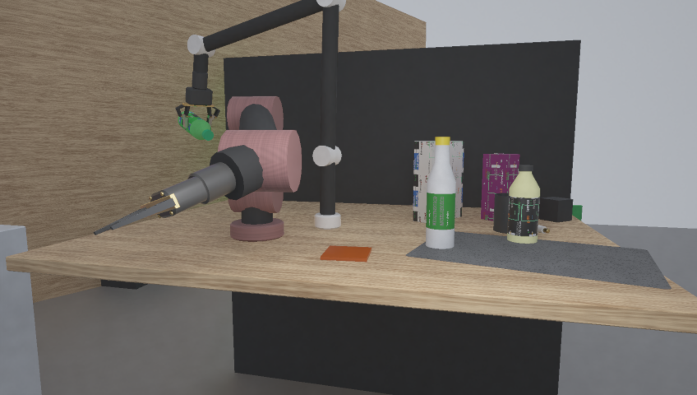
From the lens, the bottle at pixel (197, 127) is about 1.27m away.
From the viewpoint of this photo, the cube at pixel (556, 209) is 1.20m away.
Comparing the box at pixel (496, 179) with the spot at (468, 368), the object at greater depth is the spot at (468, 368).
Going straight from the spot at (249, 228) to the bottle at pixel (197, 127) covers 0.46m.
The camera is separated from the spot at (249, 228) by 0.97m.
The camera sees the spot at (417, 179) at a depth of 1.20m.
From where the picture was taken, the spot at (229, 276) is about 0.74m away.
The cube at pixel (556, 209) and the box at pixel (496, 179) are 0.18m apart.
